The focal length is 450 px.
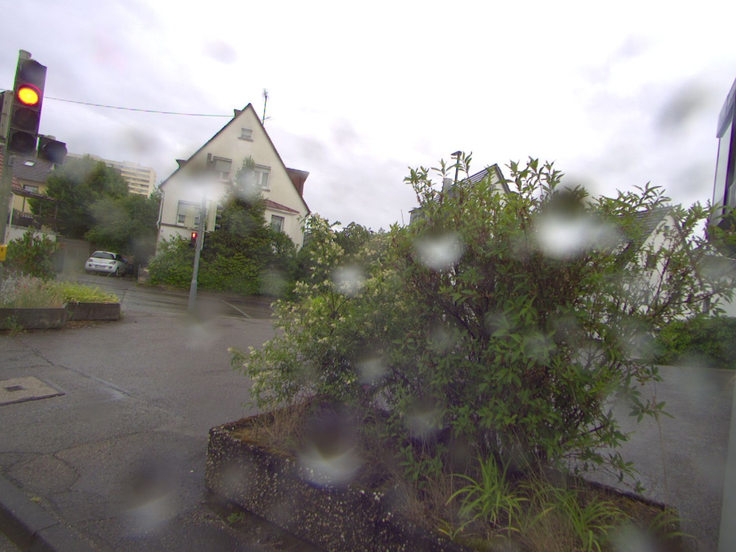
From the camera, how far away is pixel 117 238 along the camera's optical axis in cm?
2953

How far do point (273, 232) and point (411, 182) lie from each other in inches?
941

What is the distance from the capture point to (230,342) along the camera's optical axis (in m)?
8.06

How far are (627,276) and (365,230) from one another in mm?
38958

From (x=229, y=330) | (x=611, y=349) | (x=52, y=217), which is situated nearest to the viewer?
(x=611, y=349)

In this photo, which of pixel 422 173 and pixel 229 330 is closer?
pixel 422 173

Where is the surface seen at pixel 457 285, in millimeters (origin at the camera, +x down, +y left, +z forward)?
(48, -485, 2419)

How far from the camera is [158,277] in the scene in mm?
23777

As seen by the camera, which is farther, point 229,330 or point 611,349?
point 229,330

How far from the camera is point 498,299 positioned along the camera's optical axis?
7.11ft

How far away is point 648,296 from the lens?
2399 millimetres

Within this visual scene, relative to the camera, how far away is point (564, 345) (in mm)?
2210

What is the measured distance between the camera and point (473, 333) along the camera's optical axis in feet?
8.21

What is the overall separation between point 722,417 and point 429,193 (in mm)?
5984

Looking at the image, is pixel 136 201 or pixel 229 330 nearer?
pixel 229 330

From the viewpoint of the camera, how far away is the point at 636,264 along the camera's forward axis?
247cm

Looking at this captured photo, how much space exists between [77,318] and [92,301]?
0.45 m

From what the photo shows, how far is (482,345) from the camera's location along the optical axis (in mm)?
2308

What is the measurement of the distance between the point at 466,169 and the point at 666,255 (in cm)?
106

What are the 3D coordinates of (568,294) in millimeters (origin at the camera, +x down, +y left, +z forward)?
(91, -1015, 2254)

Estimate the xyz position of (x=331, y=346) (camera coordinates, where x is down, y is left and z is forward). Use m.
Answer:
(1.34, 0.72, 8.95)

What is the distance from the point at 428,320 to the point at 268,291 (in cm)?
2320

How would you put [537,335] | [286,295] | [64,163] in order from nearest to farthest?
[537,335] < [64,163] < [286,295]
